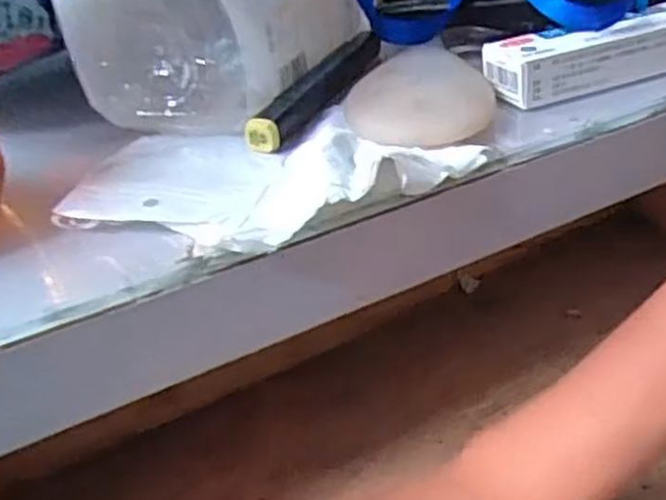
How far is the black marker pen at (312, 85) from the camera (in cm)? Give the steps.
Edge pixels: (251, 147), (379, 40)
Physical size across the line of sight ≈ 7.8 cm
Size in the image = √((379 - 251)² + (147 - 40)²) = 167 px
Focal length ≈ 730 px
Depth = focal length × physical size / size in the image = 730 × 7.8 / 167 = 34.1 cm
